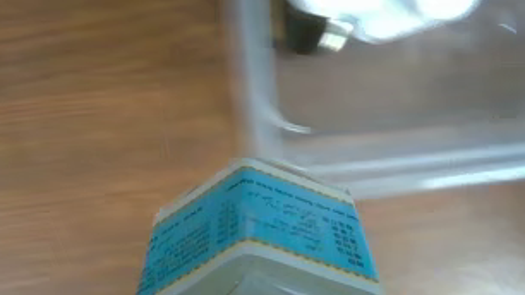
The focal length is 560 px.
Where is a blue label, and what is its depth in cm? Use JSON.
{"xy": [259, 208], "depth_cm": 9.1}
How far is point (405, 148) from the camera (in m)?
0.31
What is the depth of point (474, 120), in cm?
31.7
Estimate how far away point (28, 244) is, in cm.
28.6
